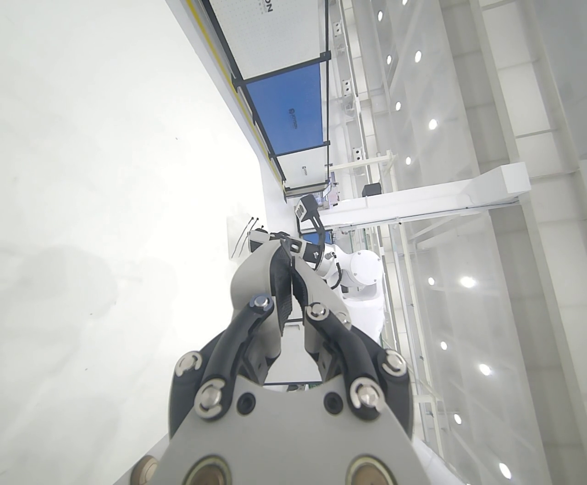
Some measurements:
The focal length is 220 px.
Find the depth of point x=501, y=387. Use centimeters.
Approx. 278.3 cm
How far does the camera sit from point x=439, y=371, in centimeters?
Approx. 403.8 cm
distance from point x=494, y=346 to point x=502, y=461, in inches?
Approx. 69.7 in
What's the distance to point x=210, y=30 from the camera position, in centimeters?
Approx. 161.6 cm
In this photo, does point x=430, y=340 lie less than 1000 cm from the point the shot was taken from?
Yes
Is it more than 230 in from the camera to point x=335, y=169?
No
